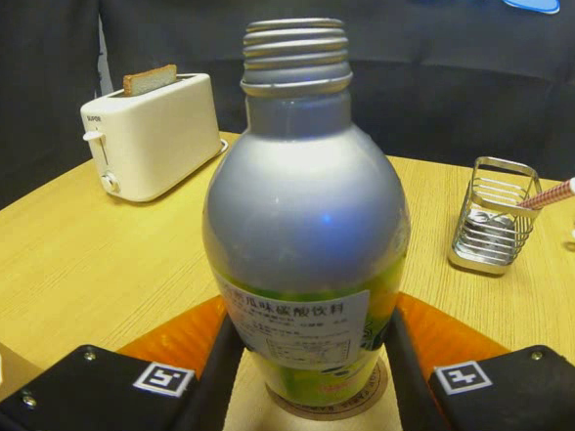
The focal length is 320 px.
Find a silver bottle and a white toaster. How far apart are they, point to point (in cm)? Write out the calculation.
Silver bottle: at (307, 216), depth ≈ 7.2 cm
White toaster: at (151, 130), depth ≈ 39.4 cm
Gap across the image ≈ 23.7 cm
Depth gap = 39.4 − 7.2 = 32.2 cm
Distance = √(gap across the image² + depth gap²) = √(23.7² + 32.2²) = 40.0 cm
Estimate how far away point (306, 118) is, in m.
0.076
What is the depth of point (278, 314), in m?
0.080
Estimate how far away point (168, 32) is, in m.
0.723
